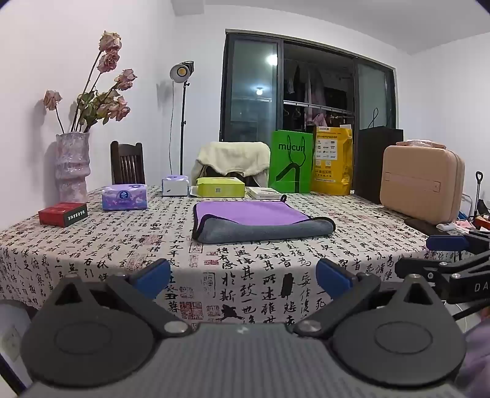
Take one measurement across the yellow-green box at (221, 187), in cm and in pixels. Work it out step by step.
Physical size: about 16.7 cm
Endpoints: (197, 187), (244, 187)
Size in the image = 244 - 197 = 47 px
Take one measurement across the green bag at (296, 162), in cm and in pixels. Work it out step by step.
Physical size: about 18.5 cm
Endpoints: (270, 161), (312, 163)
Size in the image = sqrt((312 - 270)^2 + (163 - 161)^2) = 42 px
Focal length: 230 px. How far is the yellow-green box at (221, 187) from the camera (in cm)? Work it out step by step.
Depth = focal length * physical size / size in the image = 230 * 16.7 / 47 = 81.7 cm
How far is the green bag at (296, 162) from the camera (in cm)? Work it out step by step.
Depth = focal length * physical size / size in the image = 230 * 18.5 / 42 = 101.3 cm
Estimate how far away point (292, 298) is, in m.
0.34
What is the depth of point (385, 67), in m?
2.27
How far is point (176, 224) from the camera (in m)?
0.50
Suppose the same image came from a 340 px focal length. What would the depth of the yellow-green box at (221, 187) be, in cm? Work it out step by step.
Depth = focal length * physical size / size in the image = 340 * 16.7 / 47 = 120.8 cm
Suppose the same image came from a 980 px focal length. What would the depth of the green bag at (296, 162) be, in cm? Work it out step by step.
Depth = focal length * physical size / size in the image = 980 * 18.5 / 42 = 431.7 cm
